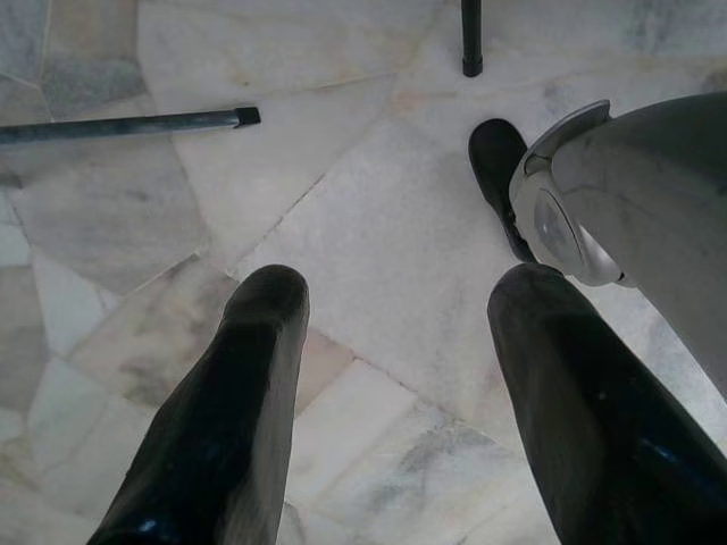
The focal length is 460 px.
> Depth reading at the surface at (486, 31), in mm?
roughly 539 mm
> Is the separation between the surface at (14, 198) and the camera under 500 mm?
no
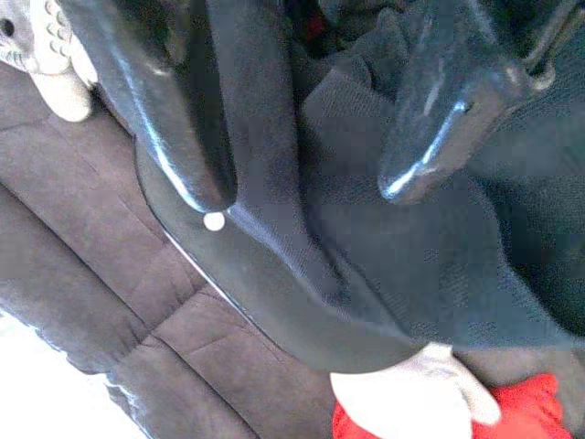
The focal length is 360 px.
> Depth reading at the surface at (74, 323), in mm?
roughly 872 mm
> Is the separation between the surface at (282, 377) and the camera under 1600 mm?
yes
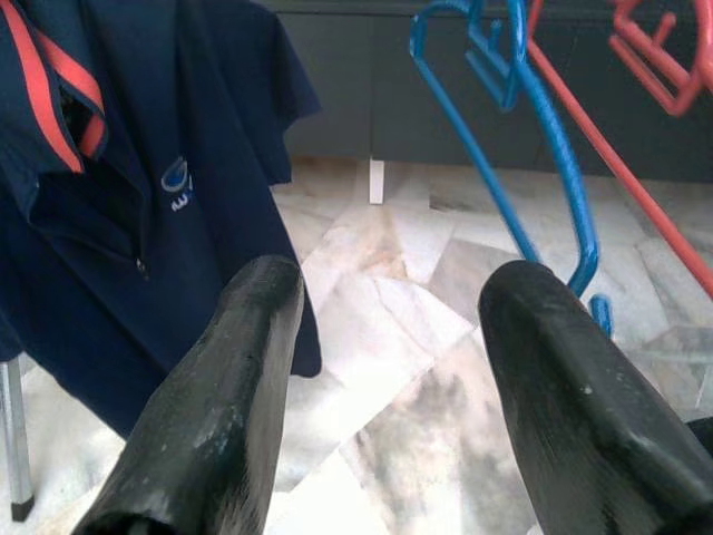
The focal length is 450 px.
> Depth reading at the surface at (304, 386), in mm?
roughly 861 mm
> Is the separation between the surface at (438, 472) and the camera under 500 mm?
no
